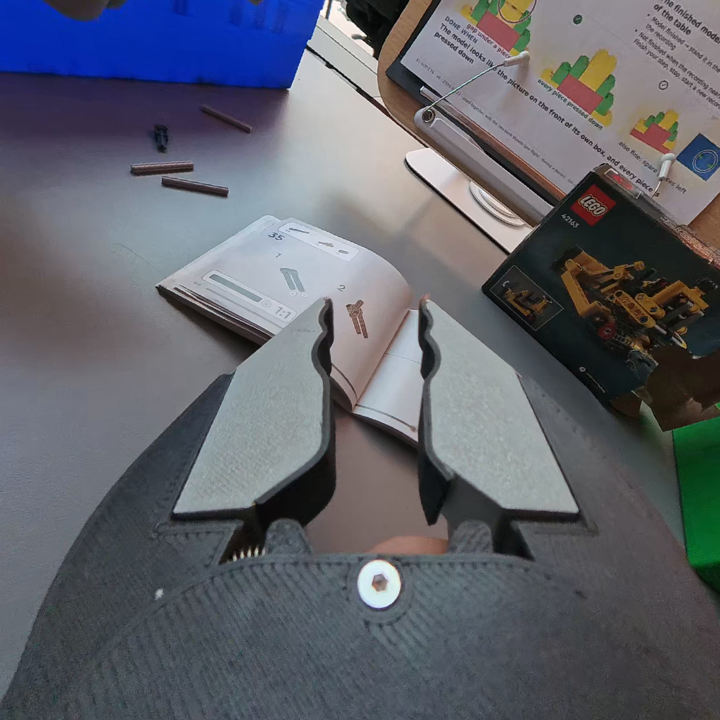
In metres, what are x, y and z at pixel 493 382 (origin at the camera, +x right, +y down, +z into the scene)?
(0.035, 0.005, 0.091)

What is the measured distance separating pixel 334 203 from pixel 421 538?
254mm

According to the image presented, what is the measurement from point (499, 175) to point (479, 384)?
27.4 cm

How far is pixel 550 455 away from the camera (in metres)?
0.07

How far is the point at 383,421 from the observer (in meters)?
0.19

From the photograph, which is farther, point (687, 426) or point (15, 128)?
point (687, 426)

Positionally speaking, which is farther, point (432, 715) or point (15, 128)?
point (15, 128)

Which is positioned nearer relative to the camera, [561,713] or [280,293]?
[561,713]

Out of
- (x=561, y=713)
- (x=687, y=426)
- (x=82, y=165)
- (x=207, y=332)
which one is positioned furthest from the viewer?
(x=687, y=426)

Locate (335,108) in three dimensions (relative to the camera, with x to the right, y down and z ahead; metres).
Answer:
(-0.026, -0.295, 0.403)

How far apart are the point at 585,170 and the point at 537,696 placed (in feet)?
1.20

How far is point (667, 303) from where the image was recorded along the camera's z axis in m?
0.23

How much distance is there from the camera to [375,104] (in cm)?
46.6

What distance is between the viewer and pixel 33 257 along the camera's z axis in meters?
0.17

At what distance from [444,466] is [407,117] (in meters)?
0.35

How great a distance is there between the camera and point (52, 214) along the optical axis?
0.615ft

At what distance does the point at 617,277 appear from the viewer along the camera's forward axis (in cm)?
24.3

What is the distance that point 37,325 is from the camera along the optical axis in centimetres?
15.8

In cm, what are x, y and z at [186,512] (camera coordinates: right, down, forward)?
(-3.0, 2.6, 6.6)

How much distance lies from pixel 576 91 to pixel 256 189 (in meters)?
0.28

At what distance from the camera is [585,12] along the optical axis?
26.0 centimetres

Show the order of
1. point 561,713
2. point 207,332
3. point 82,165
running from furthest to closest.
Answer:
point 82,165
point 207,332
point 561,713

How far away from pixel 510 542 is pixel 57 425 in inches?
6.28
